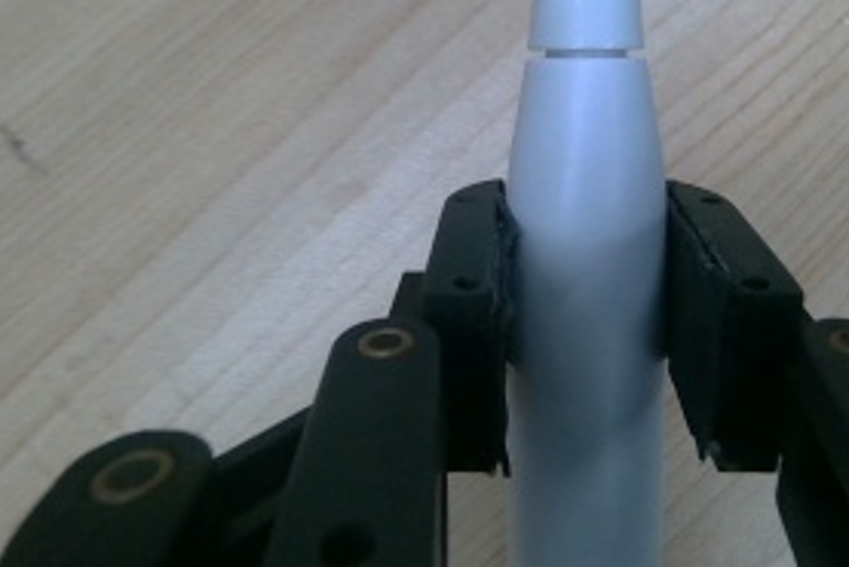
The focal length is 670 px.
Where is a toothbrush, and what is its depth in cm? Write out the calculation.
Position in the image: (583, 188)
Opposite edges: (510, 199), (663, 199)
Size in pixels = 663 − 510 = 153 px
Physical size ≈ 2.1 cm
Depth = focal length × physical size ÷ size in pixels = 670 × 2.1 ÷ 153 = 9.2 cm
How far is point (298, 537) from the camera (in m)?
0.048
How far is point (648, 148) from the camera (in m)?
0.091
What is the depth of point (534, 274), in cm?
9.2
